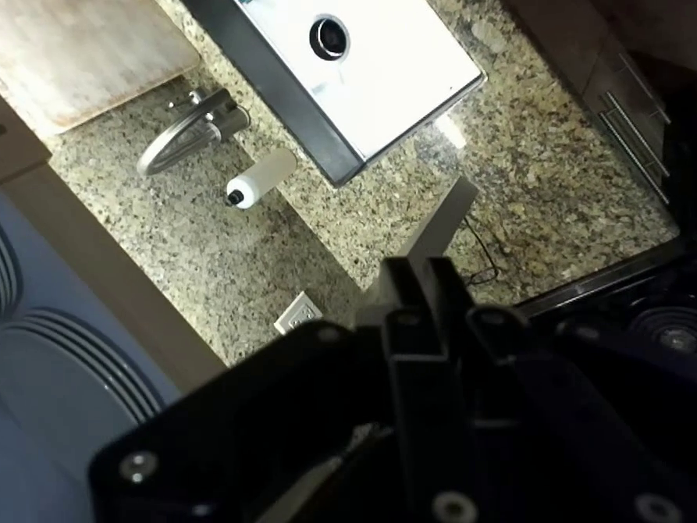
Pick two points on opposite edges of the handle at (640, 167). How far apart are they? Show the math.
Real size ≈ 18.9 cm
Opposite edges: (601, 112), (667, 205)
Size in pixels = √((667 − 601)² + (205 − 112)²) = 114 px
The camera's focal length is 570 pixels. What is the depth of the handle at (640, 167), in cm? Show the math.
Distance = focal length × real size / size in pixels = 570 × 18.9 / 114 = 94.5 cm
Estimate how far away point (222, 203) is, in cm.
117.3
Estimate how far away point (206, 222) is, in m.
1.13
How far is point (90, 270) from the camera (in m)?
0.62
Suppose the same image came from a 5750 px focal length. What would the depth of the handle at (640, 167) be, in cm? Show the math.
Distance = focal length × real size / size in pixels = 5750 × 18.9 / 114 = 953.3 cm
